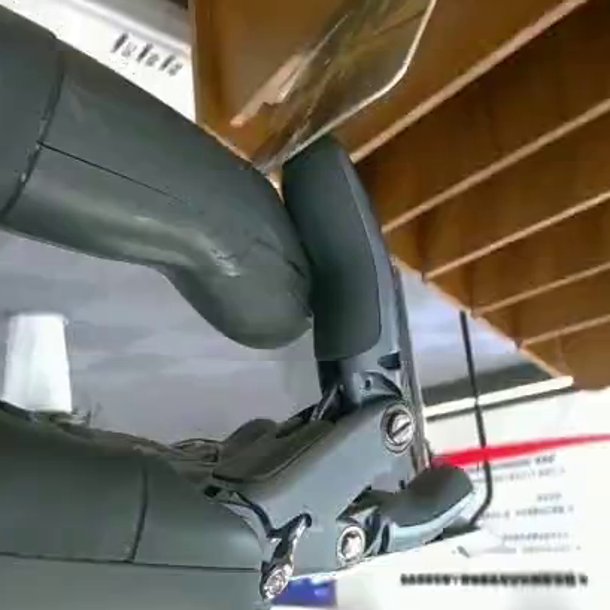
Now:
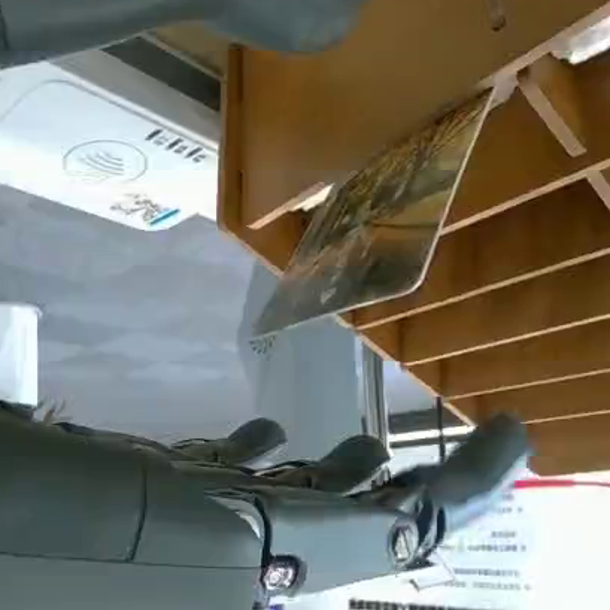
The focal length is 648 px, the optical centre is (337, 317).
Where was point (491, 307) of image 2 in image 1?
[517, 191]
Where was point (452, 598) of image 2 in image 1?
[504, 565]
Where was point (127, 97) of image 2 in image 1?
out of view
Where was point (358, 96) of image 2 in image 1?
out of view
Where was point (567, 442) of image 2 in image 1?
out of view
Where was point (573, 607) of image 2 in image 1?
out of view
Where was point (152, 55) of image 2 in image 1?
out of view
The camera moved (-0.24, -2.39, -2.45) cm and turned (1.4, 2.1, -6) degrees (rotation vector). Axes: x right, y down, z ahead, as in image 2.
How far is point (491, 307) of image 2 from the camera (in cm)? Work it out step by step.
Same point in image 1: (517, 191)
Lens distortion: small
Without the rotation = (517, 191) rotated by (-1.4, -2.1, 6) degrees = (502, 226)
Shift in y = 226 − 307 = -81 px
Pixels from centre = 226 − 317 = -91 px
Depth = (focal length × move down − pixels from centre × move ahead) / shift = (648 × (-2.39) − (-91) × (-2.45)) / (-81) = (-1548.72 − 222.95) / (-81) = -1771.67 / (-81) = 21.9 cm
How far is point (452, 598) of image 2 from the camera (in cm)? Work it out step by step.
Same point in image 1: (504, 565)
Lens distortion: small
Without the rotation = (504, 565) rotated by (-1.4, -2.1, 6) degrees = (453, 596)
Shift in y = 596 − 598 = -2 px, too small to triangulate
Depth ≈ 469.0 cm
